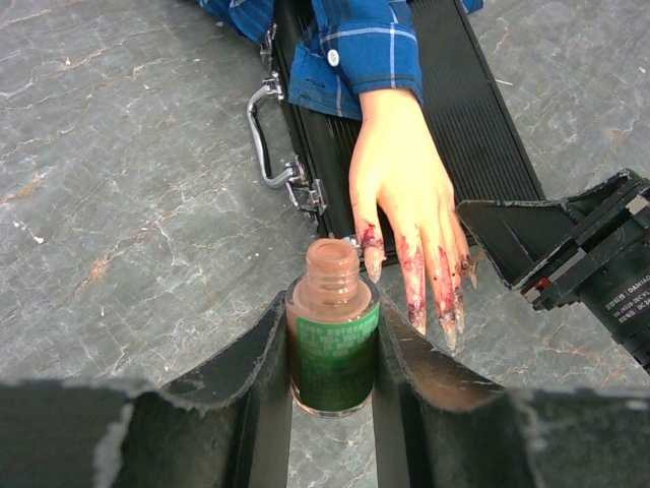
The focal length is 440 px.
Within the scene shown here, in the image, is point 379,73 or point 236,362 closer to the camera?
point 236,362

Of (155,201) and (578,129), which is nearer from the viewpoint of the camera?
(155,201)

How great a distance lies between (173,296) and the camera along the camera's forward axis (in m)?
0.38

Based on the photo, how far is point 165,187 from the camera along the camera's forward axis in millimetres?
412

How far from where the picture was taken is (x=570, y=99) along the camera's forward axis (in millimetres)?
520

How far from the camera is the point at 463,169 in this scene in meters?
0.38

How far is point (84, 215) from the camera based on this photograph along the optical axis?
15.49 inches

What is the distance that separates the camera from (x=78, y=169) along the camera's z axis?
40.6cm

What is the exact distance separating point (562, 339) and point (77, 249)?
1.489 feet

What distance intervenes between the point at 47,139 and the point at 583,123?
57.5cm

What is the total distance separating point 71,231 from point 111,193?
4.6 cm

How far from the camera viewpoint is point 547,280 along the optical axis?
0.906ft

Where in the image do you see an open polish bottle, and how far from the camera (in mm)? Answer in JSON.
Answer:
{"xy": [333, 337], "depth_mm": 109}

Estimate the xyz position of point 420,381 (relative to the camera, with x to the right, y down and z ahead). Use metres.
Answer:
(0.017, 0.024, 0.077)

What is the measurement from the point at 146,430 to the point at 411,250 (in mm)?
280

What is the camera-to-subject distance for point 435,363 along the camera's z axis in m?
0.09

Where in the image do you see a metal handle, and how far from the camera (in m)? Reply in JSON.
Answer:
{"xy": [260, 138], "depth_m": 0.431}

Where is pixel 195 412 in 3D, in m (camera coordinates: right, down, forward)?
(-0.013, 0.016, 0.043)

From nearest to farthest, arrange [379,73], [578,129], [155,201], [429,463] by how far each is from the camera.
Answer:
[429,463] → [379,73] → [155,201] → [578,129]
